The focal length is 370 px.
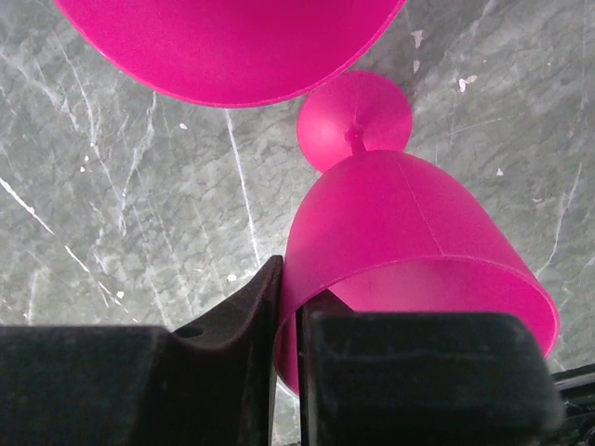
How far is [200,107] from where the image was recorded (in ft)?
0.822

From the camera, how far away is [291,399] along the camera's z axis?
1.250ft

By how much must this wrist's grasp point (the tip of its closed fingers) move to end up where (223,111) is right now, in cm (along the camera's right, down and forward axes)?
(-5.2, -9.1, 10.1)

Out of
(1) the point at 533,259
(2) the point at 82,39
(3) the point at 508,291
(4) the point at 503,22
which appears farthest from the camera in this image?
(1) the point at 533,259

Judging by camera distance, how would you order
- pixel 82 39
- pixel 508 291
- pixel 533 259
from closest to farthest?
pixel 508 291
pixel 82 39
pixel 533 259

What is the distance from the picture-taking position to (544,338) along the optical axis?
11.7 centimetres

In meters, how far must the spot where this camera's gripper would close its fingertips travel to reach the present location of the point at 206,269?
0.185

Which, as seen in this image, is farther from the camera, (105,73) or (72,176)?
(72,176)

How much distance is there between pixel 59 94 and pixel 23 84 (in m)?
0.025

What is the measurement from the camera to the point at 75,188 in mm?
289

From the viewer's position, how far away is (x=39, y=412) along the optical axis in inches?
1.15

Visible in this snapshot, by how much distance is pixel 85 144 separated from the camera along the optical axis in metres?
0.271

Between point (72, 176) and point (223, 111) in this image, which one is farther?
point (72, 176)

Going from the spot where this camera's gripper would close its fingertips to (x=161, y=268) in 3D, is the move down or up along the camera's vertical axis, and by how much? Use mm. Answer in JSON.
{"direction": "down", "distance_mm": 26}

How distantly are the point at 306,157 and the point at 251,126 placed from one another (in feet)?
0.144

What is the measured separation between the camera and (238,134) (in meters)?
0.256

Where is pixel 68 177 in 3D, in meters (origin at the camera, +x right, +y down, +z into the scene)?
(-0.186, -0.033, 0.285)

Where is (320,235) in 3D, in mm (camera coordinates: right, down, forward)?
(5, 5, 113)

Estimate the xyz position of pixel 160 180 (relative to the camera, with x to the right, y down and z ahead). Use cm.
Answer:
(-11.0, -3.0, 27.9)

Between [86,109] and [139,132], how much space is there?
0.131 feet

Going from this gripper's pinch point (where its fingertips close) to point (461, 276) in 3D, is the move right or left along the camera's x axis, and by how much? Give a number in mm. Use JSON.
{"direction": "right", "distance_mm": 67}

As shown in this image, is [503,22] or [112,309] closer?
[503,22]

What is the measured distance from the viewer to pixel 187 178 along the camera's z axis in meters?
0.276

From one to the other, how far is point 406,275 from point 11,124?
0.984ft

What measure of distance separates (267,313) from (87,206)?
0.886 ft

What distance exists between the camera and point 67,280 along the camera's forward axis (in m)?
0.334
